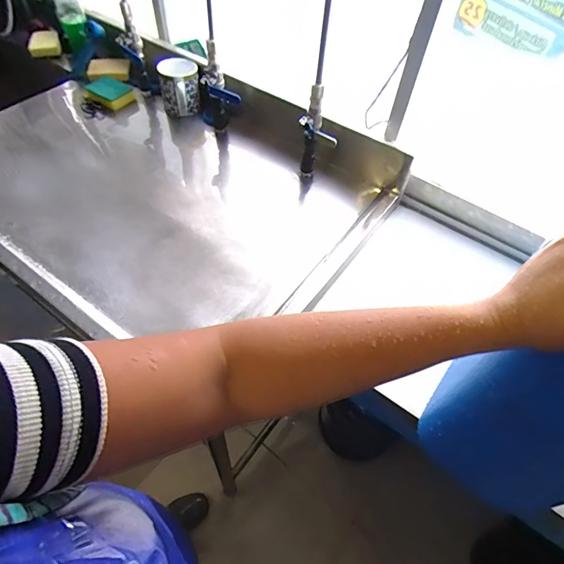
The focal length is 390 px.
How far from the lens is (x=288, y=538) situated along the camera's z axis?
1119mm

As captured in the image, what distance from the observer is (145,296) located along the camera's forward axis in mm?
617

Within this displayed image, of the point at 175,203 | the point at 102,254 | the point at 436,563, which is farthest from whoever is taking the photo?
the point at 436,563

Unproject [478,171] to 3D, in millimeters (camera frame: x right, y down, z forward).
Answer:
(379, -213, 752)

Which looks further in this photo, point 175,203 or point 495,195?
point 175,203

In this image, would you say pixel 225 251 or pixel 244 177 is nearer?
pixel 225 251

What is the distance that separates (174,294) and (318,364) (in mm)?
396

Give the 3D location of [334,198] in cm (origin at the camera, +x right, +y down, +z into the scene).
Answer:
(11.0, -17.6, 82.0)

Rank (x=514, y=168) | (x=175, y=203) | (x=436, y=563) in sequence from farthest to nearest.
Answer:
1. (x=436, y=563)
2. (x=175, y=203)
3. (x=514, y=168)

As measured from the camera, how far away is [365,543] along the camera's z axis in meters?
1.10

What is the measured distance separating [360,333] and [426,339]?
0.159 feet

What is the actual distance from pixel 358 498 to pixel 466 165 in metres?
0.97

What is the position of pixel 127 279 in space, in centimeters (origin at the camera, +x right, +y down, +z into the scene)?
(-24.7, -0.3, 62.1)

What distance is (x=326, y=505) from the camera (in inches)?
45.65

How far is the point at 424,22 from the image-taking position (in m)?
0.61

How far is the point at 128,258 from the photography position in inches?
25.41

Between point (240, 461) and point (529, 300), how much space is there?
3.263 feet

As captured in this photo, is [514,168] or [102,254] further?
[514,168]

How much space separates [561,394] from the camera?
1.089 ft

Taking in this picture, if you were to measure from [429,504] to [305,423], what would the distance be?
41.3 cm

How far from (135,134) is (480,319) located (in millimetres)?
850

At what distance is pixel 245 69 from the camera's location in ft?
2.63

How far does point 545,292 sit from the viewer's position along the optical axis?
0.871ft
